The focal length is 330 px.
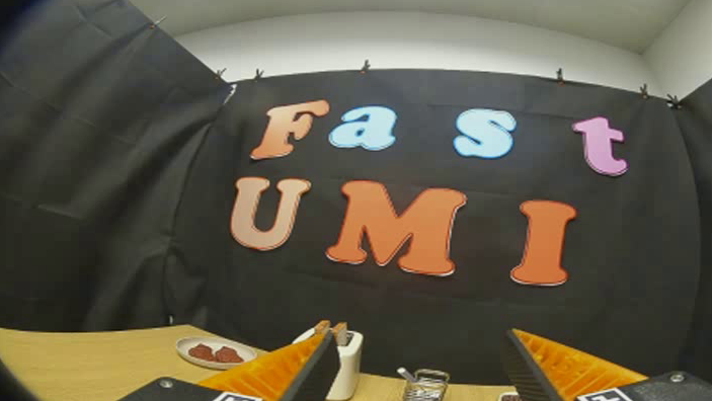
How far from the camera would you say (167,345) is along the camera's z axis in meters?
0.73

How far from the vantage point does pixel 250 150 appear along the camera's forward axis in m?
1.16

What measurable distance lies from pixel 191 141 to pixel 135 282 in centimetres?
61.7

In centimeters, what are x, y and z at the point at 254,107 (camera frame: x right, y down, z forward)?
(-41.2, -42.0, 123.2)

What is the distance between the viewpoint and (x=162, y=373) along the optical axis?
541mm

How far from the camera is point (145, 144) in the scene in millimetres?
979

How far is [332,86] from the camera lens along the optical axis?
1168 millimetres

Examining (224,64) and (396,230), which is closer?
(396,230)

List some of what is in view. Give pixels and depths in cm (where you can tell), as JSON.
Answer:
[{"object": "white cup-like container", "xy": [347, 369]}, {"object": "white plate", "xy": [216, 352], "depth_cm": 74.6}, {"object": "small wire basket", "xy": [424, 390]}]

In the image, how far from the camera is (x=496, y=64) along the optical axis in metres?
1.52

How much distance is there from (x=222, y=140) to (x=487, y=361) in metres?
1.24

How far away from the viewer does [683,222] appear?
679 millimetres

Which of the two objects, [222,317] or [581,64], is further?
[581,64]

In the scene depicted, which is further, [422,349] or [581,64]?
[581,64]

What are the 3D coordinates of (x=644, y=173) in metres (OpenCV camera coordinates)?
(0.918, -0.123, 0.770)

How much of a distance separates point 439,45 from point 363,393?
6.073ft

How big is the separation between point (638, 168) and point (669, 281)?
43.9 cm

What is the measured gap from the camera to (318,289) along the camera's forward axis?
0.94 meters
